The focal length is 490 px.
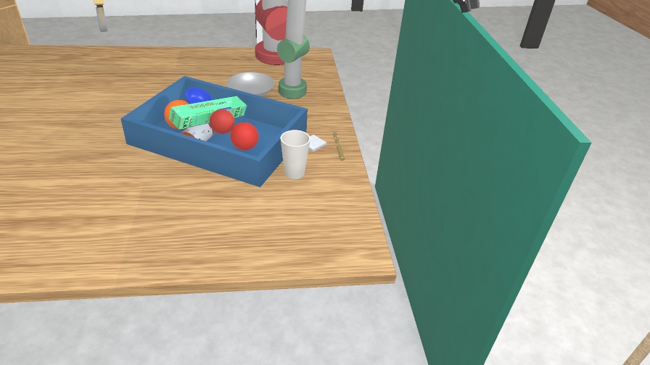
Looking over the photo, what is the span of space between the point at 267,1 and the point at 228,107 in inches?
18.64

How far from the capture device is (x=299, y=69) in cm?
142.7

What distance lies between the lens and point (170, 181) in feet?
3.70

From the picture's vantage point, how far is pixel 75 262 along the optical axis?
924 millimetres

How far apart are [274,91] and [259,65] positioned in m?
0.18

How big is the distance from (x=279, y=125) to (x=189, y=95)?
0.812ft

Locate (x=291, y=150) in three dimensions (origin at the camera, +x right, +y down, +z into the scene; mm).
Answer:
(-74, -73, 1098)

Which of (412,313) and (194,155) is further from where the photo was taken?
(412,313)

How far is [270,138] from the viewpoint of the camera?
50.53 inches

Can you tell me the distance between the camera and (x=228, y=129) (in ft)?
3.89

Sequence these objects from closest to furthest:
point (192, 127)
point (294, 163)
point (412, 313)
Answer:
point (294, 163), point (192, 127), point (412, 313)

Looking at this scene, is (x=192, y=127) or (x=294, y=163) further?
(x=192, y=127)

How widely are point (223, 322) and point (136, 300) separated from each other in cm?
31.5

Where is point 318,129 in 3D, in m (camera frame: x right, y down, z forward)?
(-0.019, -0.144, 1.336)

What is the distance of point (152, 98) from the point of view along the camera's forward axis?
126.5 centimetres

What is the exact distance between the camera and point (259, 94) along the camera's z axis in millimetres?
1413

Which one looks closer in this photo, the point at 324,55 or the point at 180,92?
the point at 180,92

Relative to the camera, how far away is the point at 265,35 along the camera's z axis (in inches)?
63.47

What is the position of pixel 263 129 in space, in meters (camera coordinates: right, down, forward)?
(-0.165, -0.141, 1.314)

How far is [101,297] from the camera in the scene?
2.943 ft

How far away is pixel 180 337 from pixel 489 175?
1.08 metres

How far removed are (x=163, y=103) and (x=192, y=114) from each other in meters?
0.18

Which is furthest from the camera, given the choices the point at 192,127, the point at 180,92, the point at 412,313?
the point at 412,313
